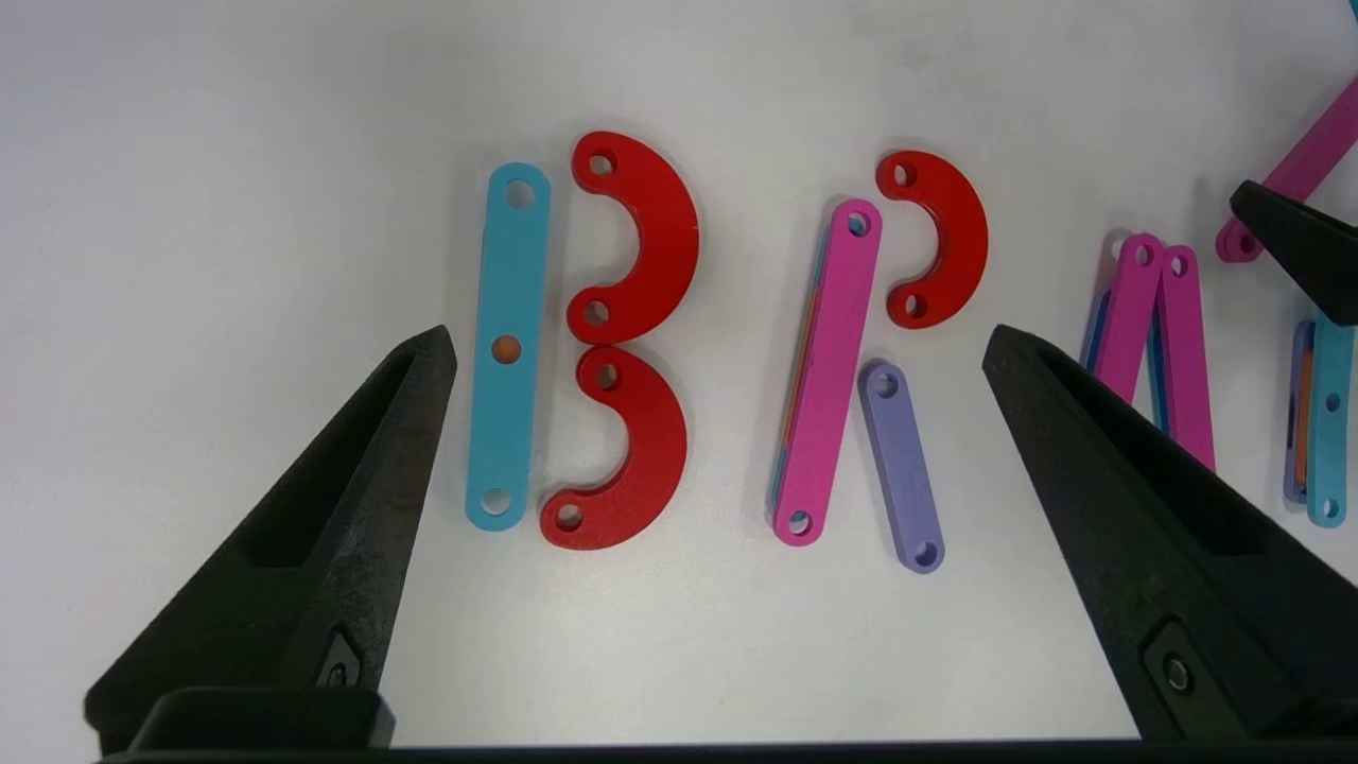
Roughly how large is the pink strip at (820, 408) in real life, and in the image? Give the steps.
Real size ≈ 13.1 cm
Edge pixels: (795, 544), (860, 199)
Size in pixels = √((860 − 795)² + (544 − 199)²) = 351 px
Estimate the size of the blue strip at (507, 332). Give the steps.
Real size ≈ 11.9 cm
Edge pixels: (494, 529), (520, 164)
Size in pixels = √((520 − 494)² + (529 − 164)²) = 366 px
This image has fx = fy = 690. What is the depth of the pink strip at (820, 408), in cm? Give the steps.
Distance from the camera = focal length × real size / size in pixels = 690 × 13.1 / 351 = 25.8 cm
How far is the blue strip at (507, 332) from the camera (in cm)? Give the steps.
Distance from the camera = focal length × real size / size in pixels = 690 × 11.9 / 366 = 22.4 cm
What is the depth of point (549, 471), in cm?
24.1
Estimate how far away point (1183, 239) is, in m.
0.31
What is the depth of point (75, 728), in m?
0.21
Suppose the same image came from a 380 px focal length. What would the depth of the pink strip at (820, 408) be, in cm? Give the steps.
Distance from the camera = focal length × real size / size in pixels = 380 × 13.1 / 351 = 14.2 cm
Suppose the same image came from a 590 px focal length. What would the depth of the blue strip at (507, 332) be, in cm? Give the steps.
Distance from the camera = focal length × real size / size in pixels = 590 × 11.9 / 366 = 19.2 cm
